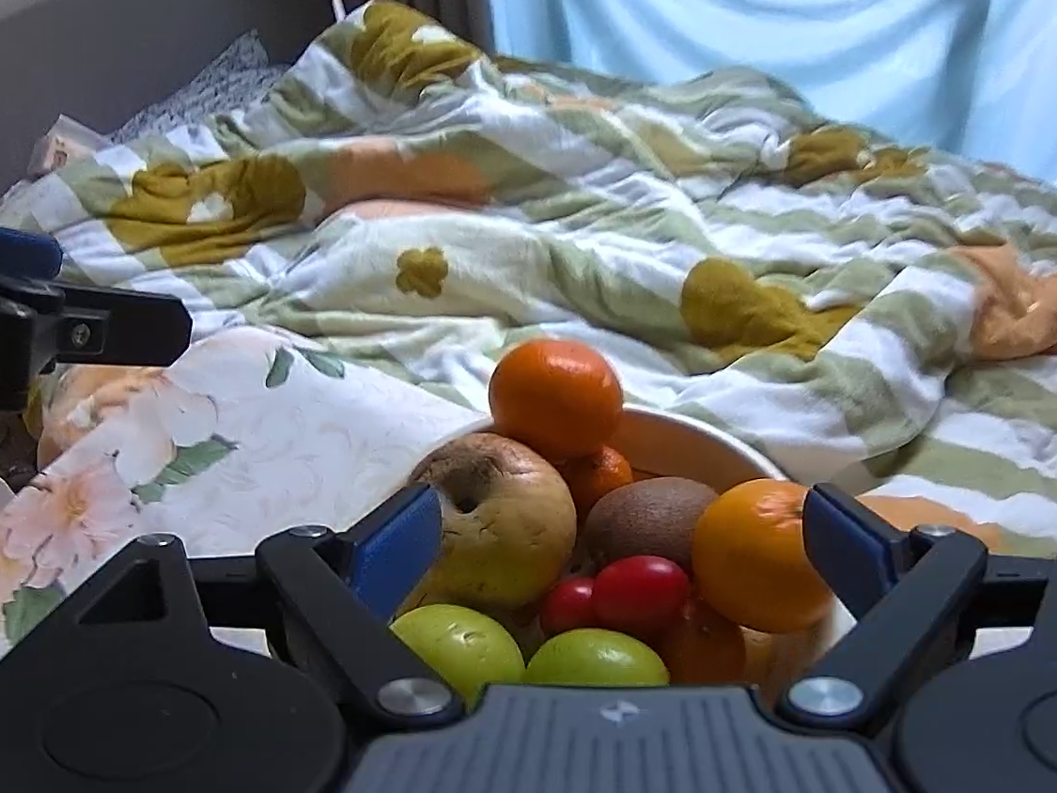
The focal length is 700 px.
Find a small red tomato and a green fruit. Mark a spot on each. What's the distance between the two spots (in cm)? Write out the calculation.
Small red tomato: at (641, 592), depth ~ 23.1 cm
Green fruit: at (583, 655), depth ~ 20.9 cm
Gap across the image ~ 2.4 cm
Depth gap = 23.1 - 20.9 = 2.2 cm
Straight-line distance = sqrt(gap across the image**2 + depth gap**2) = sqrt(2.4**2 + 2.2**2) = 3.3 cm
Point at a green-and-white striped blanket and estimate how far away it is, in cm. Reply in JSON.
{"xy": [990, 346], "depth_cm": 66.6}
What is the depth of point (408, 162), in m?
0.891
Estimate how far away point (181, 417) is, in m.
0.366
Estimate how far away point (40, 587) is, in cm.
26.0
